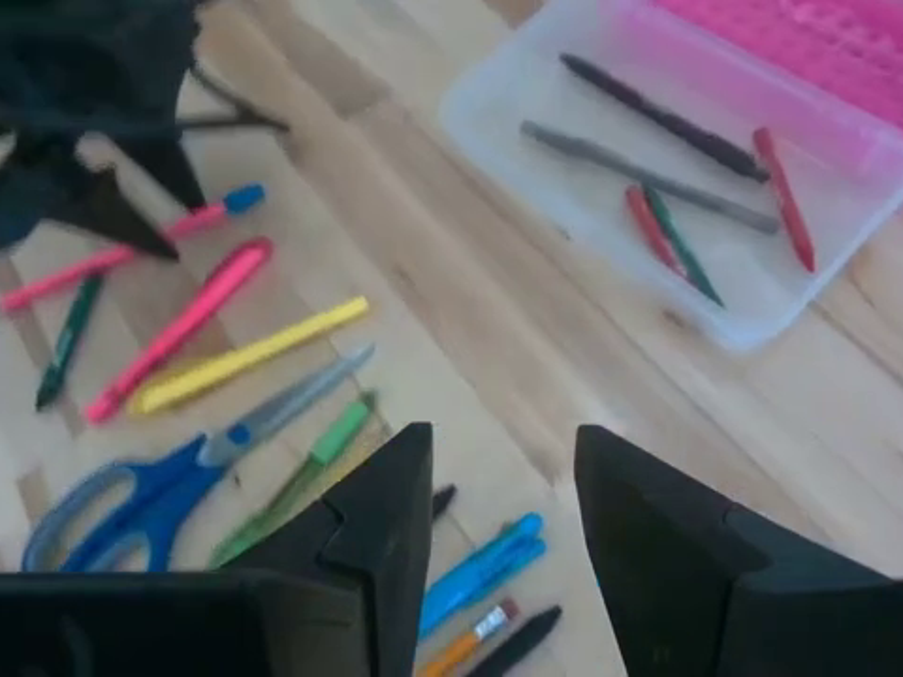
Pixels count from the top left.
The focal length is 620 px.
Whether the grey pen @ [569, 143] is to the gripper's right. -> yes
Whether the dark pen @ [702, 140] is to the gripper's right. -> yes
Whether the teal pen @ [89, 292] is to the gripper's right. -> no
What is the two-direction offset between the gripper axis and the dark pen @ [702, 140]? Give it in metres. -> right: 0.130 m, up: 0.043 m
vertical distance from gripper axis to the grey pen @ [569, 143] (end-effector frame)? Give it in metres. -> up: 0.039 m
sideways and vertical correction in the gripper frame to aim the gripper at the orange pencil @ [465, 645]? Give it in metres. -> left: 0.003 m, down: 0.153 m
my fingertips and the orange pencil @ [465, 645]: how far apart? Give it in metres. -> 0.183 m
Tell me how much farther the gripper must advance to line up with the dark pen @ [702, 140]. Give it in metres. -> 0.259 m
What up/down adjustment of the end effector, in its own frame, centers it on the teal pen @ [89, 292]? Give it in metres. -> down: 0.043 m
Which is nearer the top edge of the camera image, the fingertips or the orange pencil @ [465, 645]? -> the fingertips
